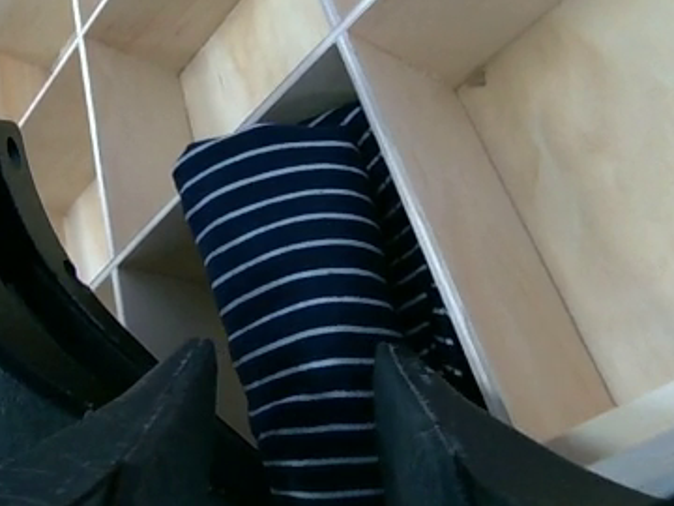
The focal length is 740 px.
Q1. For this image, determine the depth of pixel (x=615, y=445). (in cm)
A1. About 12 centimeters.

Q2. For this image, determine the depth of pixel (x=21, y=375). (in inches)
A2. About 5 inches.

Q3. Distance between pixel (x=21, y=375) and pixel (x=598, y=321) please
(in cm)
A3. About 12 centimeters.

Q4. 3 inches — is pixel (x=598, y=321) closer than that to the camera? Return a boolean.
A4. False

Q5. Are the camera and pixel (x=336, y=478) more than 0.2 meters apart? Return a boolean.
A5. False

